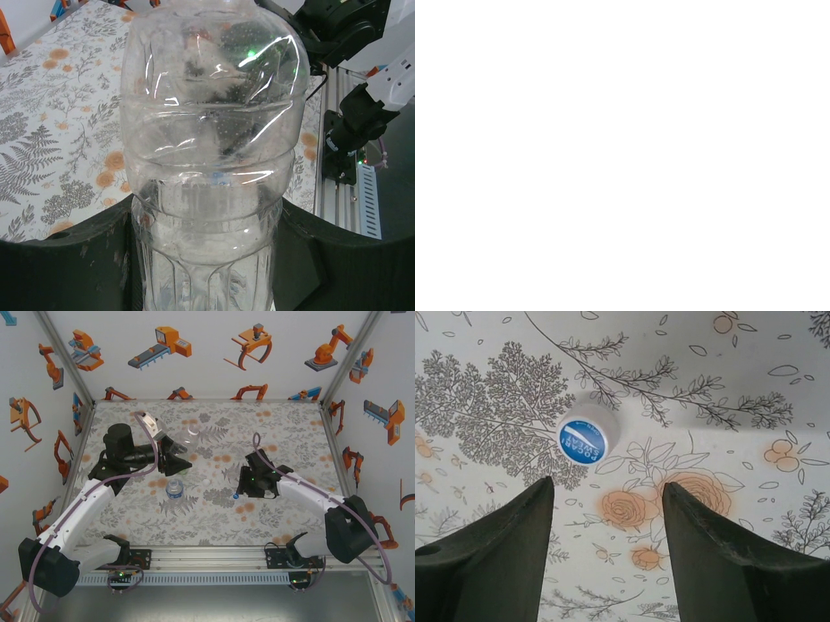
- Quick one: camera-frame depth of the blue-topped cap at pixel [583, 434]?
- ~17 cm
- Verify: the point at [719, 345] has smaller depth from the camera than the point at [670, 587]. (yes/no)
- yes
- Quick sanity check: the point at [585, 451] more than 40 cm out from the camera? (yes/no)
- no
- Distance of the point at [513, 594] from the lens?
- ~9 cm
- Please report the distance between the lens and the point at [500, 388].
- ~19 cm
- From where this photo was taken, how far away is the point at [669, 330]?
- ~15 cm
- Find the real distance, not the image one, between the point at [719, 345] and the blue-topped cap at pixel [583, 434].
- ~7 cm
